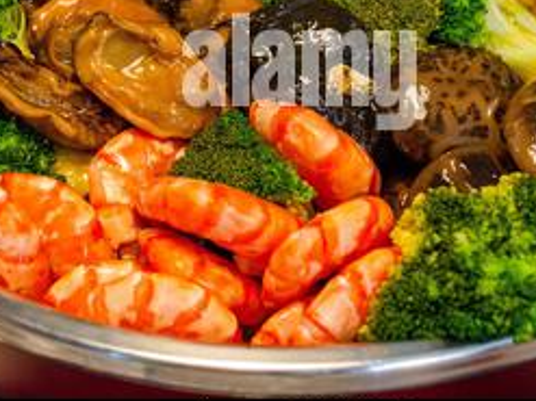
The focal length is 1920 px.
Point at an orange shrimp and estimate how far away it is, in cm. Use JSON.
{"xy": [144, 302], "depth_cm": 55.2}
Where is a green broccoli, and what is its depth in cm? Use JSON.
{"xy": [482, 265], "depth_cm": 55.0}
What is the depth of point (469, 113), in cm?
60.9
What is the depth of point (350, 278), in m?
0.558
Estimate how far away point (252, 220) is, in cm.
56.1
